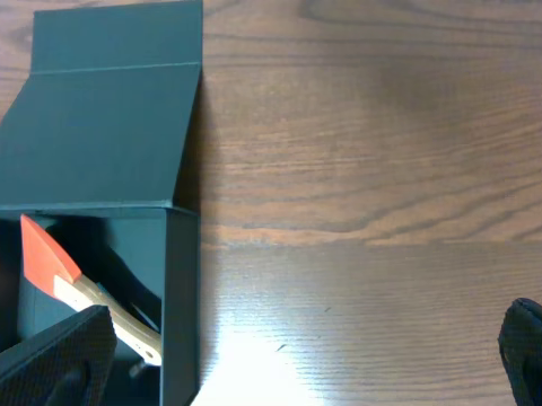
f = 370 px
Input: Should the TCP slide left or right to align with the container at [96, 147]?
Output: Left.
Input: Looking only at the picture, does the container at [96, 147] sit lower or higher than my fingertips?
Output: Higher.
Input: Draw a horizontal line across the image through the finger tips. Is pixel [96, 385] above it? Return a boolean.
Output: False.
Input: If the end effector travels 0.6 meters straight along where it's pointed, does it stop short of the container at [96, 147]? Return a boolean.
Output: False
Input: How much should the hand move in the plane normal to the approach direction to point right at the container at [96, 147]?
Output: 0.181 meters to the left / 0.026 meters down.
